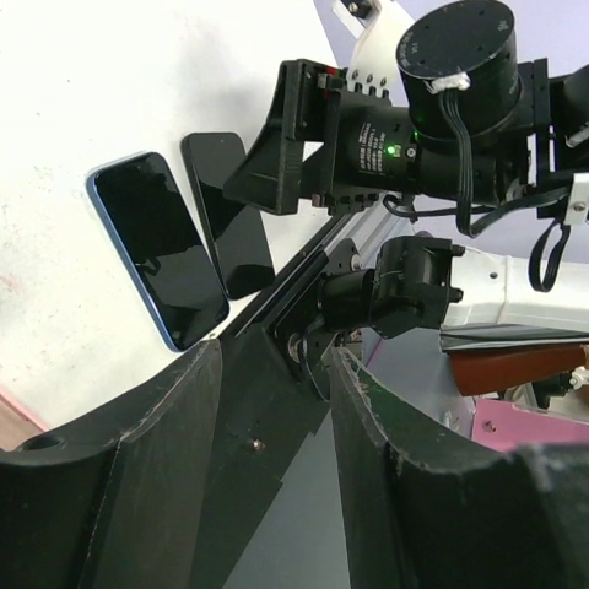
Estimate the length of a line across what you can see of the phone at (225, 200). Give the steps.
Actual span ≈ 14.6 cm
Opposite edges: (208, 133), (250, 293)
Span in the image = √((250 - 208)² + (293 - 133)²) = 165 px
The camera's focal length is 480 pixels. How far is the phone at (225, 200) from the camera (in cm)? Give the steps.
Distance = focal length · actual span / span in the image = 480 · 14.6 / 165 = 42.5 cm
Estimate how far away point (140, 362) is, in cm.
34.9
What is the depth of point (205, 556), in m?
0.371
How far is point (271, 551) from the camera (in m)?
0.431
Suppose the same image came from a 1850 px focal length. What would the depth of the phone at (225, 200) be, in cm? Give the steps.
Distance = focal length · actual span / span in the image = 1850 · 14.6 / 165 = 163.7 cm
